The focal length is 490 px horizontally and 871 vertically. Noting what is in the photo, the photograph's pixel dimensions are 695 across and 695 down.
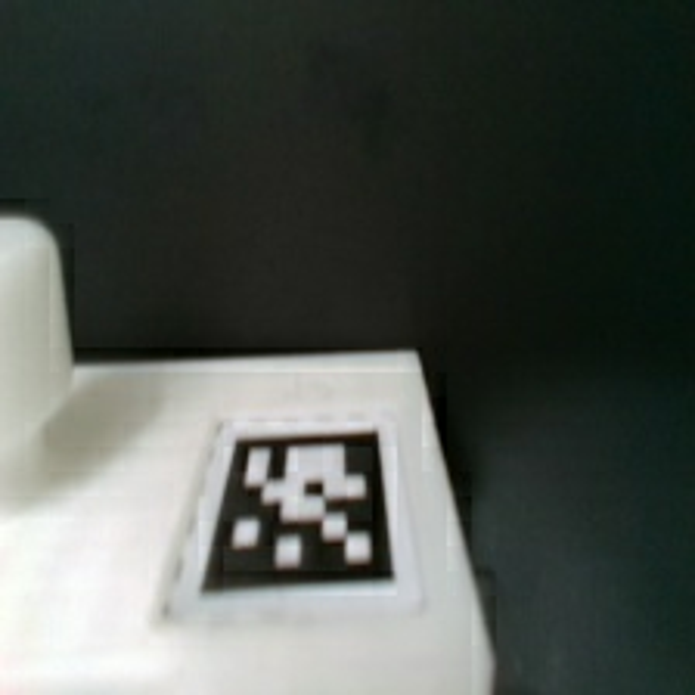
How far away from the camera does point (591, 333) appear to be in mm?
84

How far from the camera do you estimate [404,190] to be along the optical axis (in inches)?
3.19

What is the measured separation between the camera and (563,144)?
0.257ft

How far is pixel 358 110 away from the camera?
7.9cm

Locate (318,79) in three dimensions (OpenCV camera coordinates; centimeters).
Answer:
(-0.6, -2.4, 7.9)

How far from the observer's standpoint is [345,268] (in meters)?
0.08

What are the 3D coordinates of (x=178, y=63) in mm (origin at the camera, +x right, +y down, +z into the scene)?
(-28, -25, 80)

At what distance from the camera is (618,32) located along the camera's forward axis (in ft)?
0.25

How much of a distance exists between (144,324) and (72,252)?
0.01 m

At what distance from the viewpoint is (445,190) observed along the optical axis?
8.1 centimetres

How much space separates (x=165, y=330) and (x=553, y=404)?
69mm

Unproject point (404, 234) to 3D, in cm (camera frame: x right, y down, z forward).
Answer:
(0.9, -1.0, 8.2)

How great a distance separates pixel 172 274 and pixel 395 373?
4.0cm

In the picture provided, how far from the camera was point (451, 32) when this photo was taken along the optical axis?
0.251 ft

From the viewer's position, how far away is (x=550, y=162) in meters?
0.08

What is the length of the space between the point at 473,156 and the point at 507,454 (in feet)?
0.10

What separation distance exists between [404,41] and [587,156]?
0.03 meters
